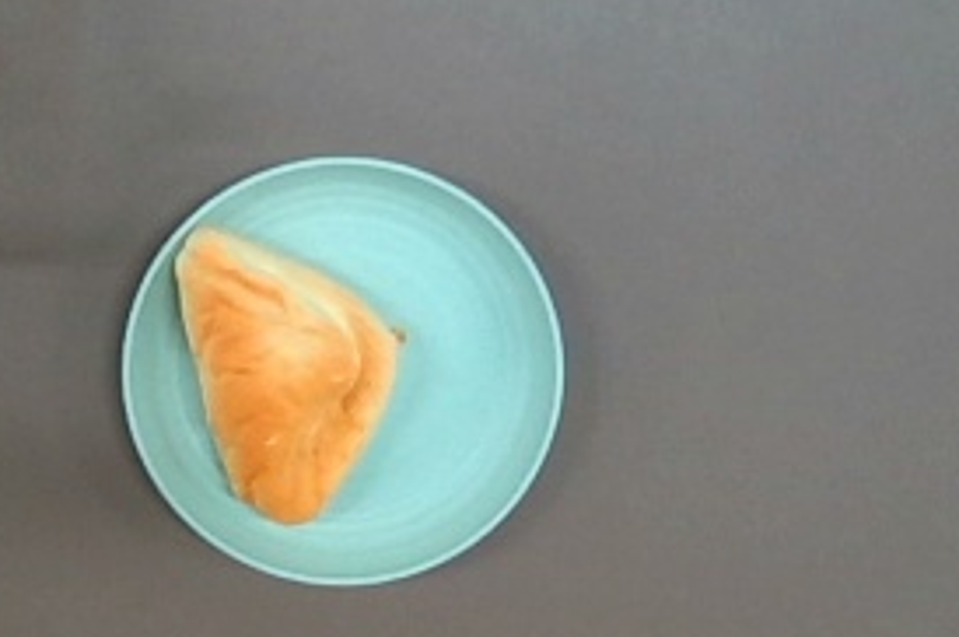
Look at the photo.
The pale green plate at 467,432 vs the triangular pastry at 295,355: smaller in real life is the triangular pastry.
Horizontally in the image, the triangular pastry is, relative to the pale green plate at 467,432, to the left.
